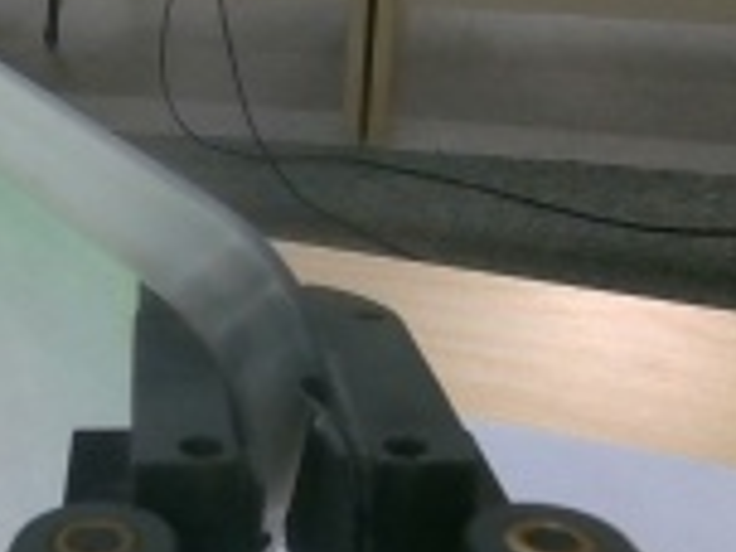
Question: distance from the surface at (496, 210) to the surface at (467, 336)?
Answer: 1.21 m

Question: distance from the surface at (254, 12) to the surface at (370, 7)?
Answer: 0.35 m

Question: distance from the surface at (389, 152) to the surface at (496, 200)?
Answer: 0.20 m

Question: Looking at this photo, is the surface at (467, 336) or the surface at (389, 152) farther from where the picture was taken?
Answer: the surface at (389, 152)

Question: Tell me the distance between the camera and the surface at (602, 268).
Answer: 1.56 m

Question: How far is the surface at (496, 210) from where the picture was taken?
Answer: 1.64 m

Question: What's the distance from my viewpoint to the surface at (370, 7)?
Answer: 1.52 m

